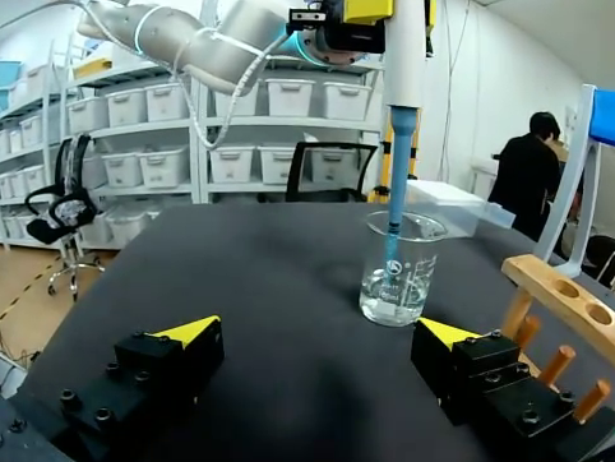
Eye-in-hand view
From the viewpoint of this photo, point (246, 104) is 1.46 m away.
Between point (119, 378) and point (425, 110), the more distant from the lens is point (425, 110).
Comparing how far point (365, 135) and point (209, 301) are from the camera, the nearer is point (209, 301).
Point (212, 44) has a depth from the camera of 0.31 m.
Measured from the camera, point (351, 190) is 1.60 m away.
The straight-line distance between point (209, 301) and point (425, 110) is 2.41 m.
